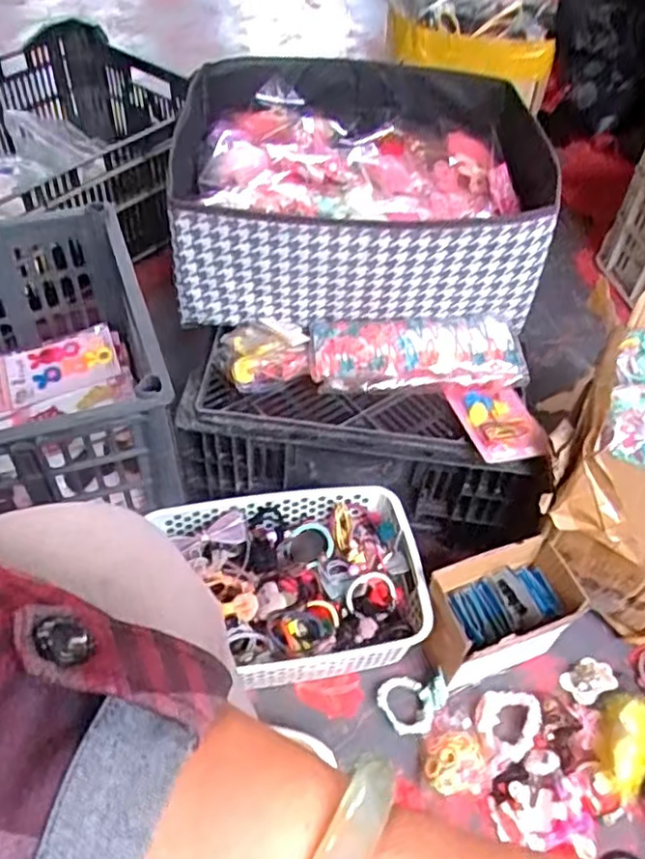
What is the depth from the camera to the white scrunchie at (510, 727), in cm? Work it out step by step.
Edges: (508, 691), (508, 761)
Actual span across the view ≈ 7.3 cm
Span in pixels = 761 - 691 = 70 px
Focal length ≈ 690 px
Distance = focal length × actual span / span in pixels = 690 × 7.3 / 70 = 72.0 cm
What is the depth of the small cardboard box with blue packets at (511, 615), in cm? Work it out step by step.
Edges: (424, 652), (571, 572)
Actual span across the view ≈ 17.7 cm
Span in pixels = √((571 - 424)² + (652 - 572)²) = 167 px
Distance = focal length × actual span / span in pixels = 690 × 17.7 / 167 = 73.1 cm
